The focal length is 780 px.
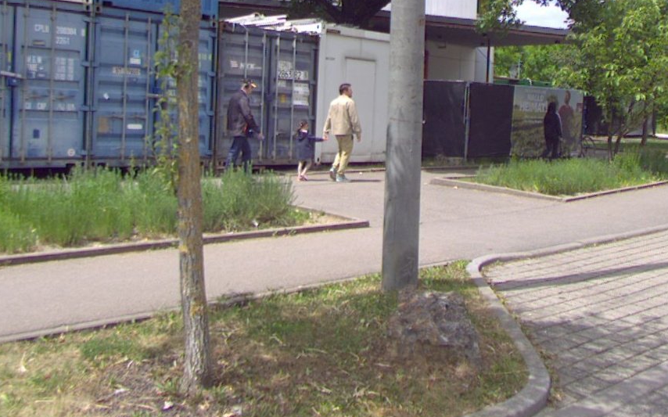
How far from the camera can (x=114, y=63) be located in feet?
42.5

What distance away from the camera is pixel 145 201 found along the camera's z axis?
305 inches

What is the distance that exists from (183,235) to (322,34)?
29.7 feet

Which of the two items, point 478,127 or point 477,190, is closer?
point 477,190

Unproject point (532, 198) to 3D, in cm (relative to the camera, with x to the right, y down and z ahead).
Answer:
(310, -16, 1220)

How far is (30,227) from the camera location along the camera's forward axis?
284 inches

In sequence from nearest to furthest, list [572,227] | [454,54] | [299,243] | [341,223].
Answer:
[299,243], [341,223], [572,227], [454,54]

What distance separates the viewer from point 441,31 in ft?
110

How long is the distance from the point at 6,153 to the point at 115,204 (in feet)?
16.5

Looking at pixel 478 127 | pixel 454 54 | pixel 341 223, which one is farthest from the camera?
pixel 454 54

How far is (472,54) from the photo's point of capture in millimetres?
38644

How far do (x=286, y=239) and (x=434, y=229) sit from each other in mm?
1927

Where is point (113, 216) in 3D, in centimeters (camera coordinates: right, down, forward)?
(-210, 6, 745)

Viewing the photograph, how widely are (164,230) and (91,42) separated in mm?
5921

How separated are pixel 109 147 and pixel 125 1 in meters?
2.36

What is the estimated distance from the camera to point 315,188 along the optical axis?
12.3 meters

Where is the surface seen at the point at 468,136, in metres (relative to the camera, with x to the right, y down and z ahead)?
(3.27, -1.69, 18.71)

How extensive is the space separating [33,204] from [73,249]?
1017 millimetres

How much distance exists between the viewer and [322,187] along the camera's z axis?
12601 millimetres

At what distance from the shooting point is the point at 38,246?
22.3 ft

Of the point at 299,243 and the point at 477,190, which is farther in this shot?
the point at 477,190

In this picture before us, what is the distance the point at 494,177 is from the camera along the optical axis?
13588 millimetres

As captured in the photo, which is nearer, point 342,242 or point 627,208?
point 342,242
